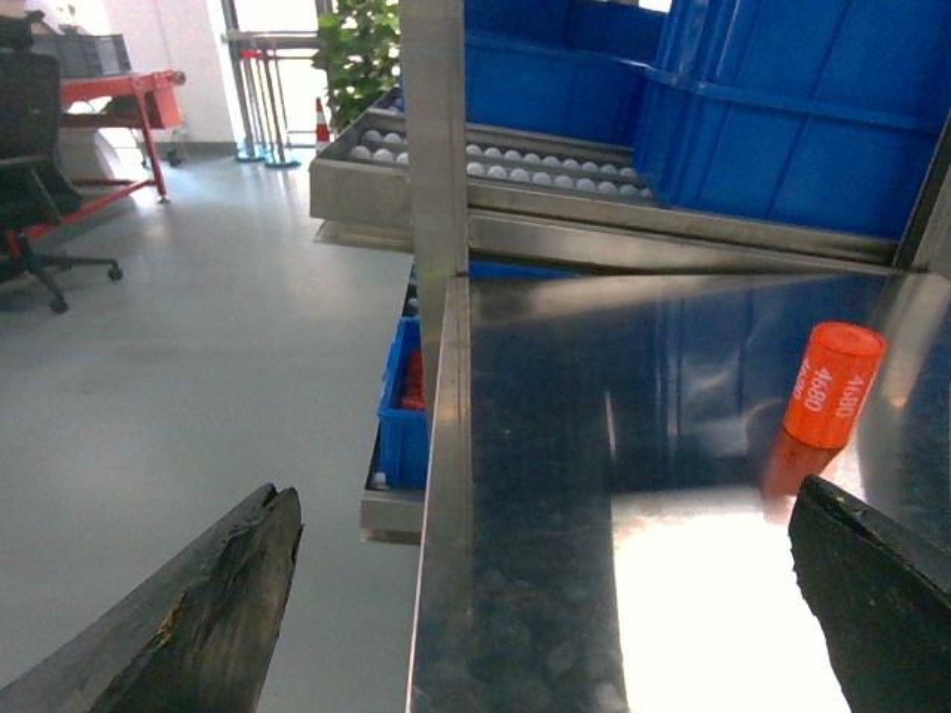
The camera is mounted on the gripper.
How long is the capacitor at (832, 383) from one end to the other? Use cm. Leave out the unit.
9.3
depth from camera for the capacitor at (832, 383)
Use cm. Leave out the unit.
41.4
